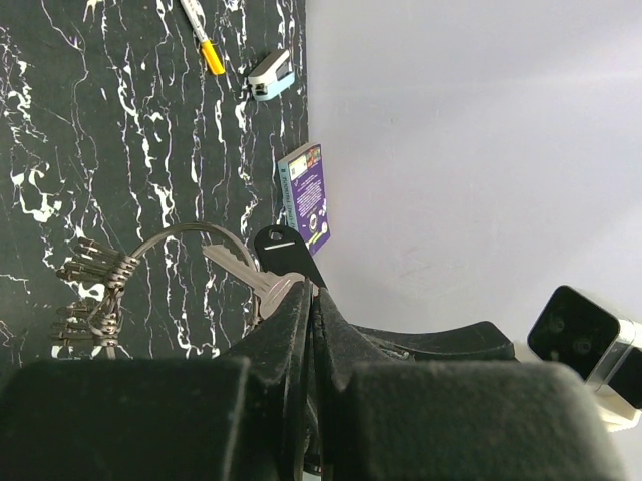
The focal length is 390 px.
How much distance lies between the surface at x=319, y=54 and the surface at x=225, y=178, point to point? Report lengths in inches. Tell me briefly.
Roughly 15.3 inches in a straight line.
How much distance lies between the surface at x=423, y=218 and the surface at x=440, y=200, point to point? Report lengths in inches. Tell me briefly.
Roughly 1.8 inches in a straight line.
How much distance lies between the surface at x=326, y=119 and the surface at x=563, y=219, point to point? Report lengths in inches. Tell me briefly.
Roughly 18.2 inches in a straight line.
Would you say the surface at x=326, y=119 or the surface at x=225, y=178 is farther from the camera? Tell me briefly.
I think the surface at x=326, y=119.
